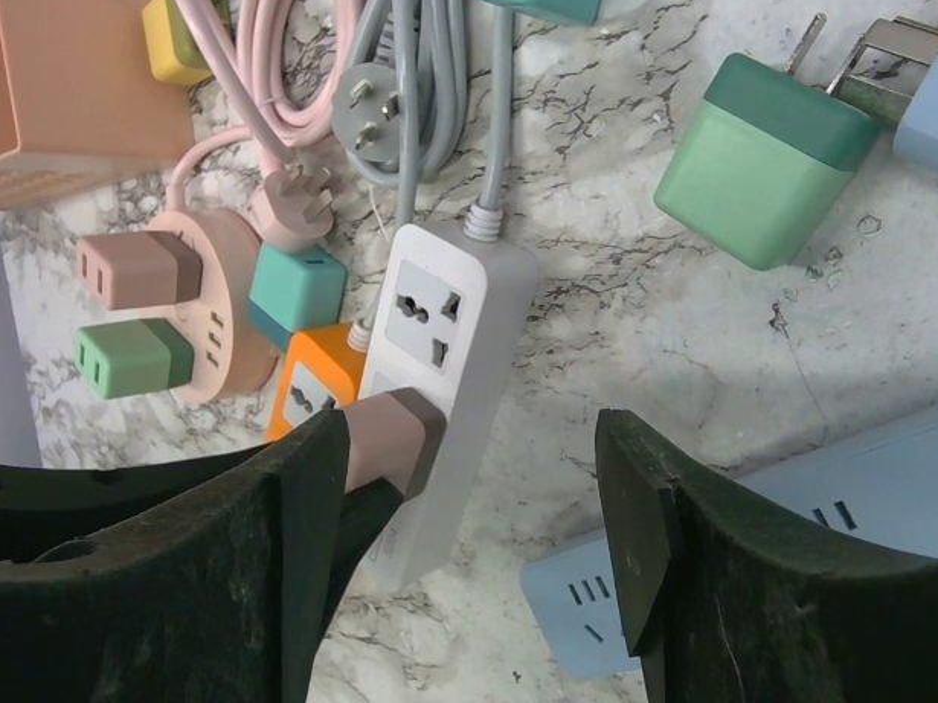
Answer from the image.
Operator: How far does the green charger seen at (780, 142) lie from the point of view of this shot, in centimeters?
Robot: Approximately 16.6 centimeters.
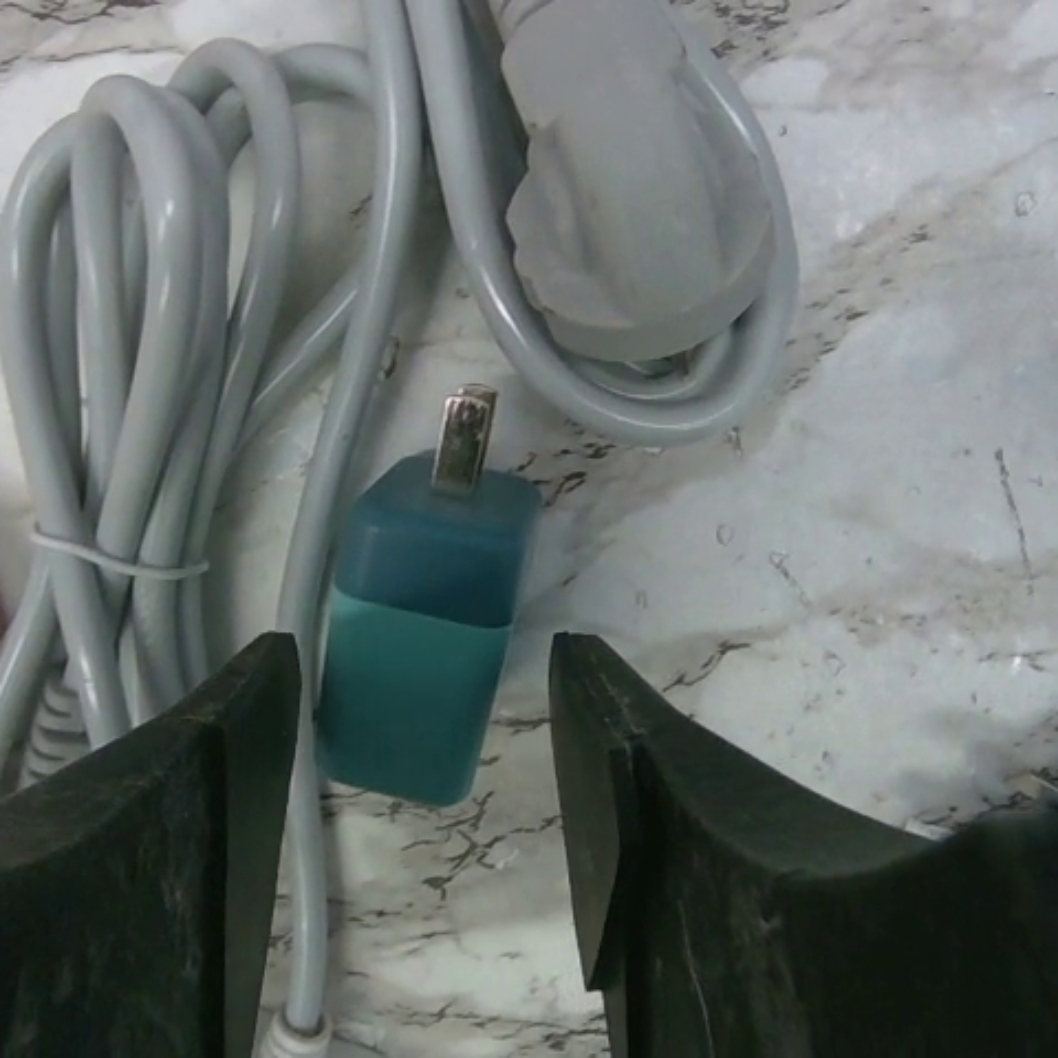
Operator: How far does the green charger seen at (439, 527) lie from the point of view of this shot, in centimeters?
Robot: Approximately 13.3 centimeters.
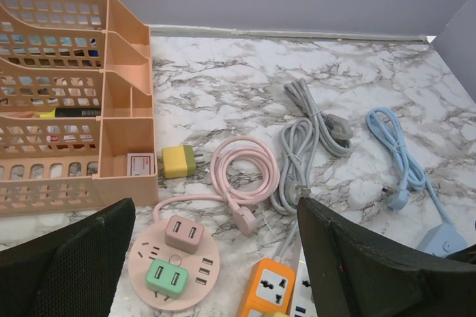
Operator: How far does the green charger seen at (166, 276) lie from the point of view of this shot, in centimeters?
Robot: Approximately 29.8 centimeters.
